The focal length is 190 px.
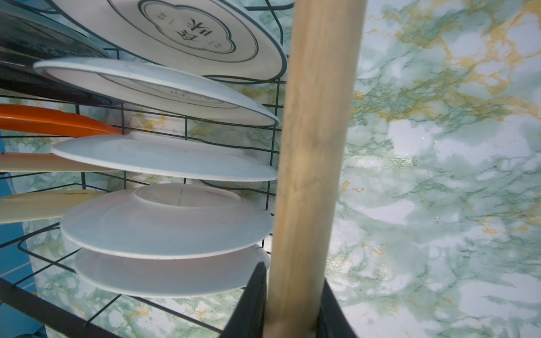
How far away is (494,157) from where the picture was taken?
0.203 metres

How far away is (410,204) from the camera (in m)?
0.230

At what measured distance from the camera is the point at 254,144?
26.7cm

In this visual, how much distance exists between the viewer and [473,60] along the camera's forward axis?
0.196m

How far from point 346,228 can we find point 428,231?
0.310 ft

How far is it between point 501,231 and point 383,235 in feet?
0.397

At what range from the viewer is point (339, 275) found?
0.865 ft

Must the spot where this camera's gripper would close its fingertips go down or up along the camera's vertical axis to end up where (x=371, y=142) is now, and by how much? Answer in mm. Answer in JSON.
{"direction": "up", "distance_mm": 76}

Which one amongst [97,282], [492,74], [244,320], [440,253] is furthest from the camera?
[440,253]

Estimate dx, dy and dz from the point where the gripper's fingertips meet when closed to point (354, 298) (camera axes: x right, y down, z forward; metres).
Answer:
(0.096, 0.124, 0.169)

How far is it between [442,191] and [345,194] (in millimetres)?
107

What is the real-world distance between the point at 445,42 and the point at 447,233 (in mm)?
202

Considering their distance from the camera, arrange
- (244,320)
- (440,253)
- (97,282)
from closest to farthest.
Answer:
(244,320) < (97,282) < (440,253)

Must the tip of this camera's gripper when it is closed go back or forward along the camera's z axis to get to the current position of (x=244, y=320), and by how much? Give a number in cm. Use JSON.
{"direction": "back", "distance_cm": 3.8}

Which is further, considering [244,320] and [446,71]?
[446,71]

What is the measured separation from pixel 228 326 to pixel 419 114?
0.825 ft

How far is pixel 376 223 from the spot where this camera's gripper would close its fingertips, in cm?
19.0

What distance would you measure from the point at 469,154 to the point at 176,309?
1.661ft

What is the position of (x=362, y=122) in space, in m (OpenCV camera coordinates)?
(0.093, -0.048, 0.230)

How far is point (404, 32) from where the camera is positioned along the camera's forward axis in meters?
0.207

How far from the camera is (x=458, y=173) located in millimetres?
213

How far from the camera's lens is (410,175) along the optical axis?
22.6cm

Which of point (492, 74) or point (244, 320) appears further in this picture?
point (492, 74)

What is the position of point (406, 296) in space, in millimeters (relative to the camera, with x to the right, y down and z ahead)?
(156, 161, 245)

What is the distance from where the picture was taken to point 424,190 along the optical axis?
0.224 meters

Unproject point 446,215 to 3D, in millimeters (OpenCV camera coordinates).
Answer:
(188, 57, 222)
